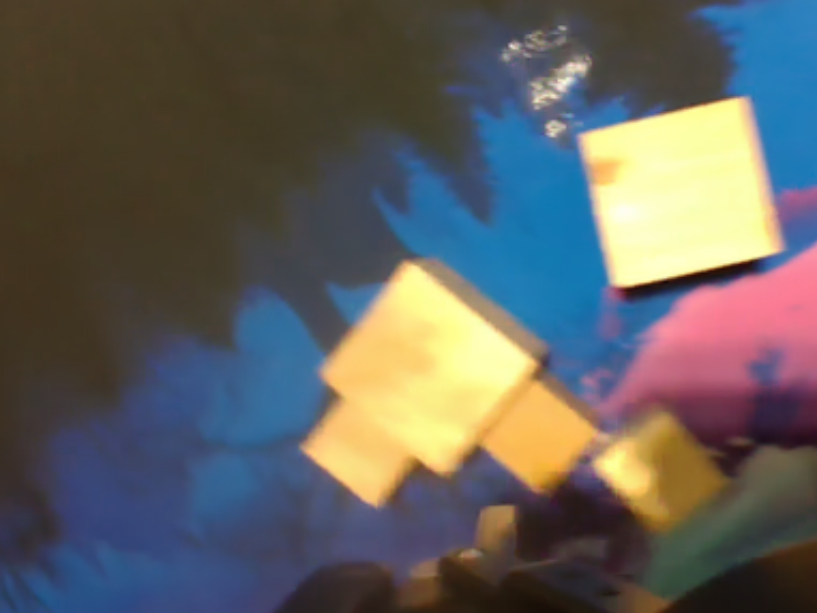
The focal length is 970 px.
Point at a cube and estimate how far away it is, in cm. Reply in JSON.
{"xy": [685, 215], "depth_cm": 29.6}
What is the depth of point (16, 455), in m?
0.37
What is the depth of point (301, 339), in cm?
35.6
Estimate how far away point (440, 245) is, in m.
0.35
